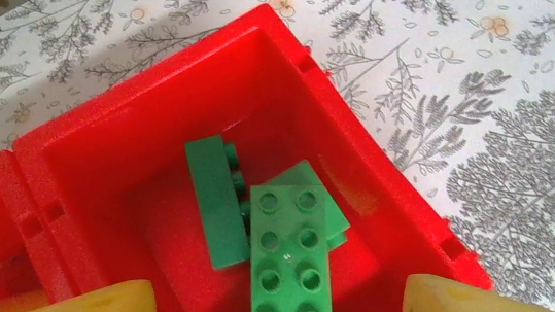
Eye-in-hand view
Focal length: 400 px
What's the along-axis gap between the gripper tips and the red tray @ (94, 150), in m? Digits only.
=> 0.085
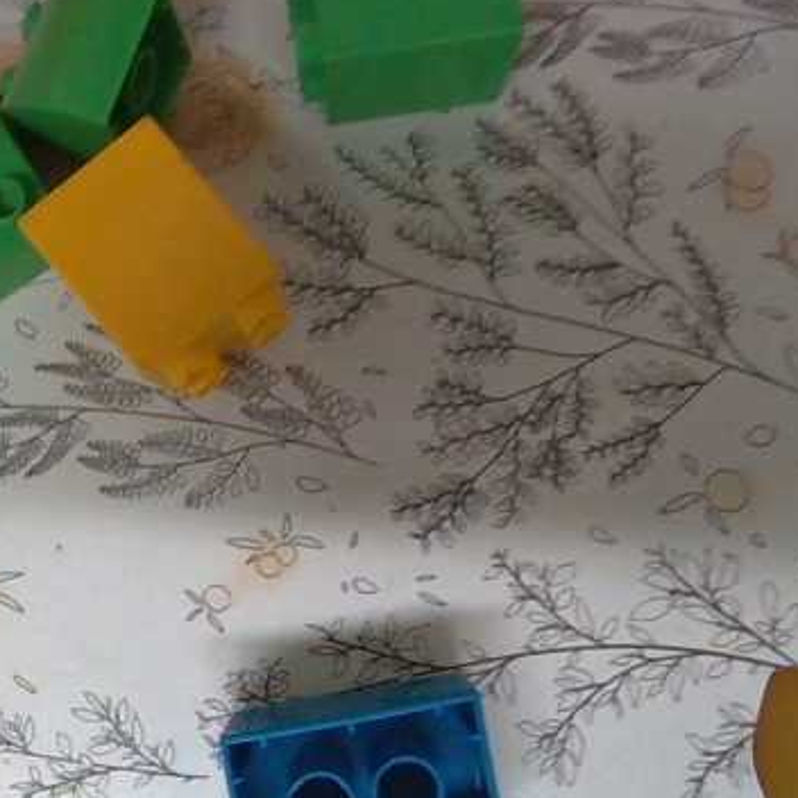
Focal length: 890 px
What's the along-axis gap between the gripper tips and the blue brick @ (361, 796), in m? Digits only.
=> 0.047
